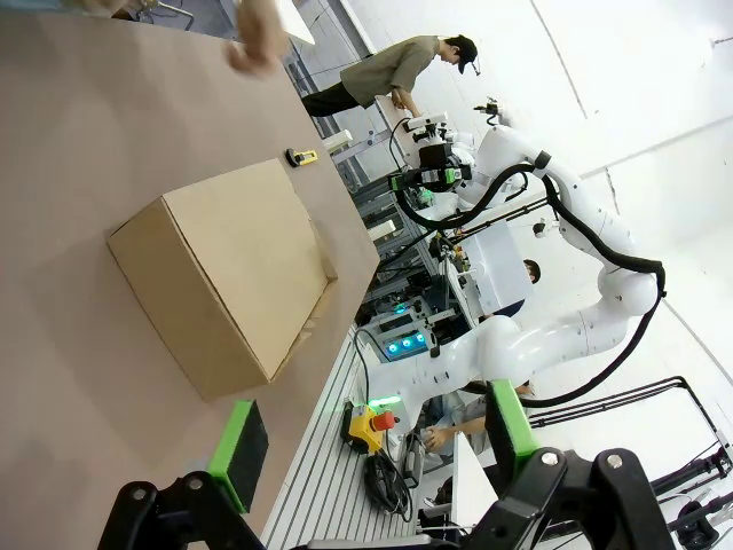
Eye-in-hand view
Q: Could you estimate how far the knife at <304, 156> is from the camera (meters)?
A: 0.792 meters or so.
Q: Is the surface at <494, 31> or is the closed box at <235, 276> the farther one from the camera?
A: The surface at <494, 31>, by depth.
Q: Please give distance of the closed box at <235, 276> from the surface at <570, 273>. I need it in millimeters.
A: roughly 4039 millimeters
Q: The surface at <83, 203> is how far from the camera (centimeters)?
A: It's 30.3 centimeters away.
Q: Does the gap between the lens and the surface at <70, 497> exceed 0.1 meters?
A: yes
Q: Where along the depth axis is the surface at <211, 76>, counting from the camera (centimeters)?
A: 57.9 centimeters.
